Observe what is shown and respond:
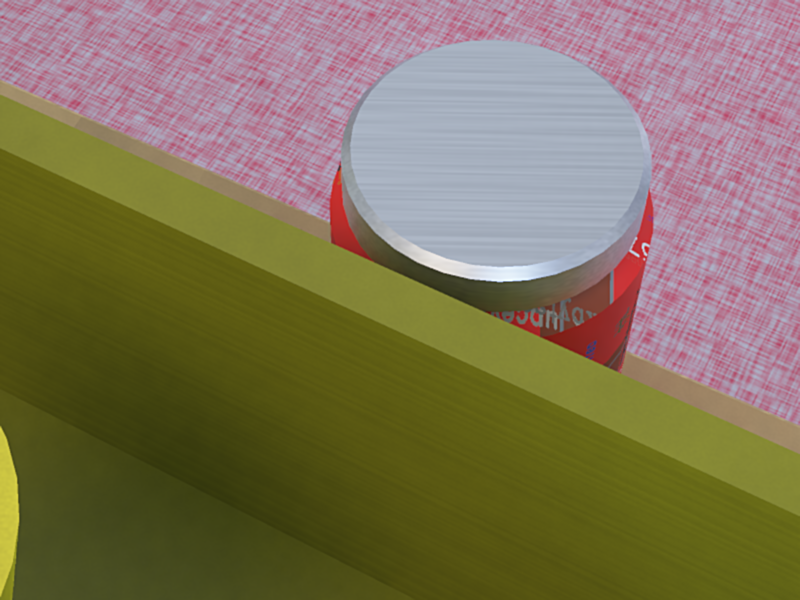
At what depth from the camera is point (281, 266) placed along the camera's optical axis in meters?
0.33

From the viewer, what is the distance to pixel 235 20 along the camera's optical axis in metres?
1.69

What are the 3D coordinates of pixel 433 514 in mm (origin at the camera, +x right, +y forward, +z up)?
(7, 373, -48)

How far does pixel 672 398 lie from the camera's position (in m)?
0.31

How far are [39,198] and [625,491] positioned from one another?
0.14m

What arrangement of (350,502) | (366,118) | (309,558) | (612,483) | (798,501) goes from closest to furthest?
(798,501), (612,483), (366,118), (350,502), (309,558)

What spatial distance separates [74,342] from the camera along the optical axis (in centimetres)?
40.0

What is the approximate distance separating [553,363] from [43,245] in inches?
4.83

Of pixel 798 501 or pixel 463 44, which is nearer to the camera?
pixel 798 501

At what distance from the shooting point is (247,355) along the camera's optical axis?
360mm

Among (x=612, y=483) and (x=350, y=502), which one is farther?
(x=350, y=502)

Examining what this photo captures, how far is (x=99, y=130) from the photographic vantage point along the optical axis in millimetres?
504

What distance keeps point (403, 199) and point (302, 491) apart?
0.298ft

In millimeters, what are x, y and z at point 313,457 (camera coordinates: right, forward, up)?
(-20, 382, -36)

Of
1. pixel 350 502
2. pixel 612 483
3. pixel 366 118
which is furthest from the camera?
pixel 350 502

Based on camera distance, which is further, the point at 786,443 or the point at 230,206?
the point at 786,443

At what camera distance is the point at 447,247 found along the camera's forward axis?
33.6 cm

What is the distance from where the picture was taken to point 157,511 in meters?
0.43

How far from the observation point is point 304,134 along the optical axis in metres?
1.60

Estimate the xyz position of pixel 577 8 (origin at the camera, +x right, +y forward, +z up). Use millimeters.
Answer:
(181, 1702, 298)

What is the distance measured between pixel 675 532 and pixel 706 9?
4.735ft

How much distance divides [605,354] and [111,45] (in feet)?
4.47

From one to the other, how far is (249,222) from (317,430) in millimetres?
58
